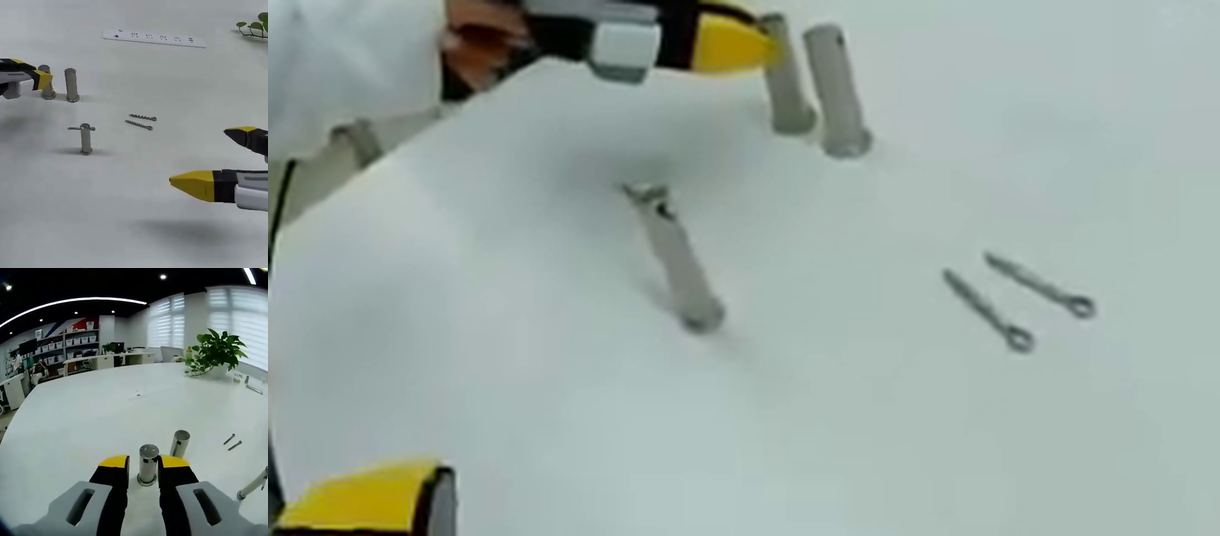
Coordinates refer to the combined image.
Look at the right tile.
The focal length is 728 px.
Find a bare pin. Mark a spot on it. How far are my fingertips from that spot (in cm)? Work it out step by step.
Where the fingertips would meet: at (857, 494), depth ≈ 12.5 cm
Bare pin: at (835, 86), depth ≈ 35.0 cm
Ahead = object depth - fingertip depth = 35.0 - 12.5 = 22.5 cm
Right of the fingertips ≈ -0.4 cm
Down from the fingertips ≈ -9.9 cm
Straight-line distance = √(ahead² + right² + down²) = √(22.5² + (-0.4)² + (-9.9)²) = 24.6 cm
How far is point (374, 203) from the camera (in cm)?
45.3
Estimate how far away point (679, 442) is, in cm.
23.3
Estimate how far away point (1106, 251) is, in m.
0.27
